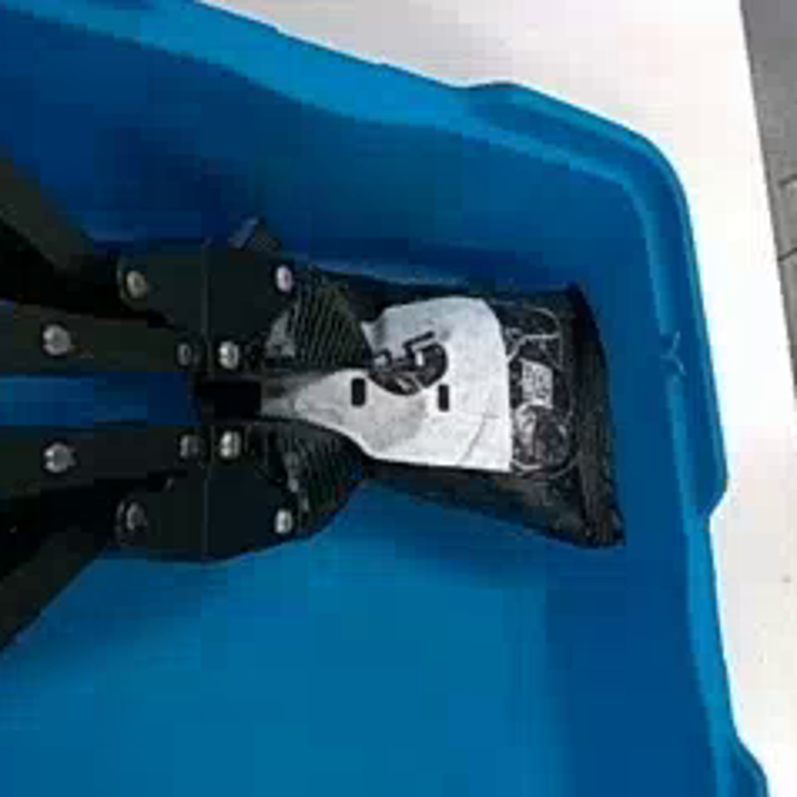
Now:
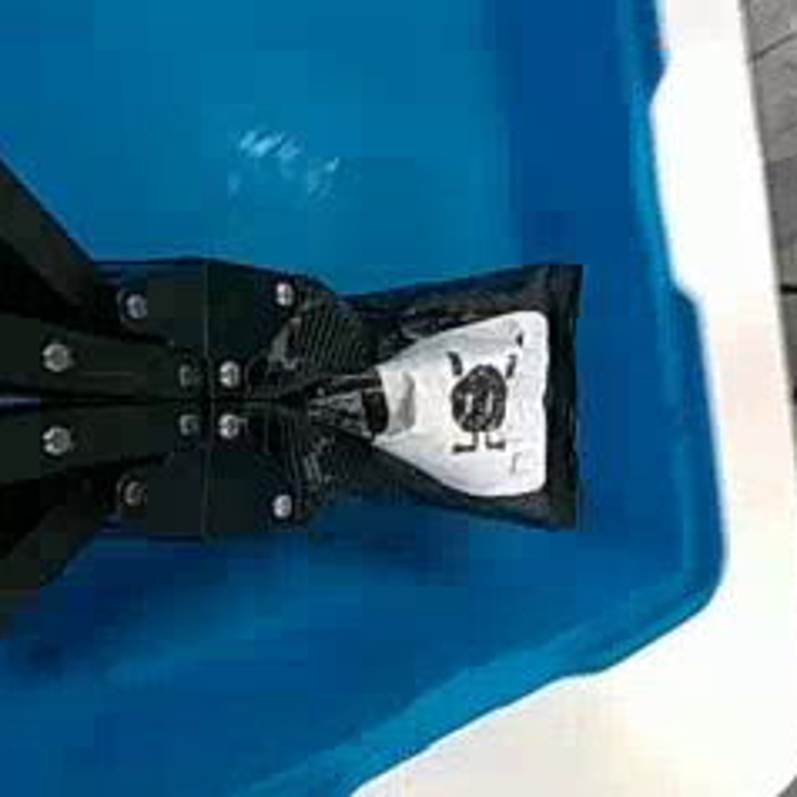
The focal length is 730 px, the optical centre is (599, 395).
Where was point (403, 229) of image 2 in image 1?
[413, 672]
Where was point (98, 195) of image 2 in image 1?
[26, 754]
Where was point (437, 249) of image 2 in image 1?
[452, 685]
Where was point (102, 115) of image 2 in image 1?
[46, 643]
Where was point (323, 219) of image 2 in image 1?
[317, 690]
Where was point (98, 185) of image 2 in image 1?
[28, 740]
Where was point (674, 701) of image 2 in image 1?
out of view
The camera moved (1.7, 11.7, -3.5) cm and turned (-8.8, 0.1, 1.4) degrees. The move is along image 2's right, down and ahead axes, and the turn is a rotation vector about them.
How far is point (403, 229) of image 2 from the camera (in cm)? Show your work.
Match in image 1: (413, 672)
Lens distortion: small
Without the rotation = (413, 672) rotated by (8.8, -0.1, -1.4) degrees = (425, 554)
Parallax in y = 554 - 229 = 325 px
Pixels from centre = 554 - 395 = 159 px
Depth = (focal length * move down - pixels from centre * move ahead) / parallax = (730 * 11.7 - 159 * (-3.5)) / 325 = (8541 - (-556.5)) / 325 = 9097.5 / 325 = 28.0 cm
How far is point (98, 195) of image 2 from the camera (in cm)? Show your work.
Match in image 1: (26, 754)
Lens distortion: small
Without the rotation = (26, 754) rotated by (8.8, -0.1, -1.4) degrees = (66, 637)
Parallax in y = 637 - 195 = 442 px
Pixels from centre = 637 - 395 = 242 px
Depth = (focal length * move down - pixels from centre * move ahead) / parallax = (730 * 11.7 - 242 * (-3.5)) / 442 = (8541 - (-847)) / 442 = 9388 / 442 = 21.2 cm
